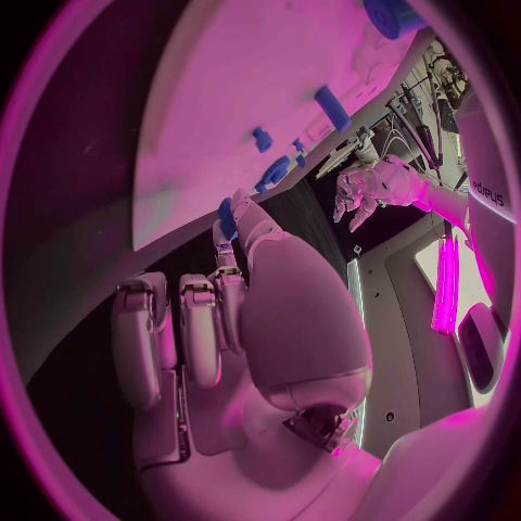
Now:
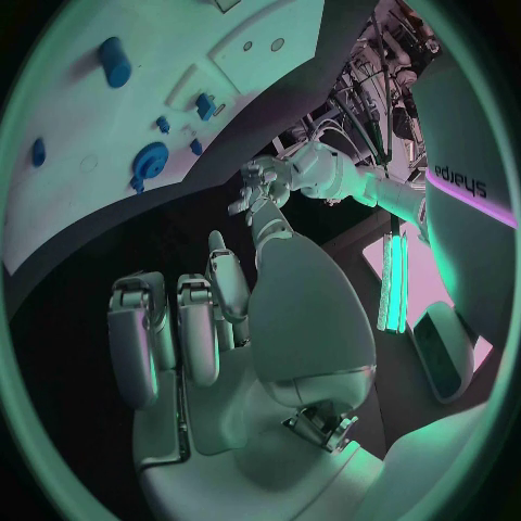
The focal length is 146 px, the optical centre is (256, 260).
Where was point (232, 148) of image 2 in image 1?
[312, 158]
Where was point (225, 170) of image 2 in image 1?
[298, 177]
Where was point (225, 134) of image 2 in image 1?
[315, 149]
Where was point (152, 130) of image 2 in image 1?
[289, 148]
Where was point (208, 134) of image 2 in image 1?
[308, 150]
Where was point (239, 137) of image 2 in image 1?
[320, 150]
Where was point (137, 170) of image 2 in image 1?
[268, 177]
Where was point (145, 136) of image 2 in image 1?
[283, 151]
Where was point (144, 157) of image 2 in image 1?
[278, 168]
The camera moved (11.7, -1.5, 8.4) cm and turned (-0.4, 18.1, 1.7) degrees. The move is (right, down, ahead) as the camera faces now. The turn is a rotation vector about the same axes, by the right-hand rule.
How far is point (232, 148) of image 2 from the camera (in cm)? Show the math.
Match in image 1: (312, 158)
Lens distortion: too large to triangulate
Depth by eye ≈ 40.6 cm
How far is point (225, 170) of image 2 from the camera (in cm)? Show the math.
Match in image 1: (298, 177)
Lens distortion: too large to triangulate
Depth by eye ≈ 56.7 cm
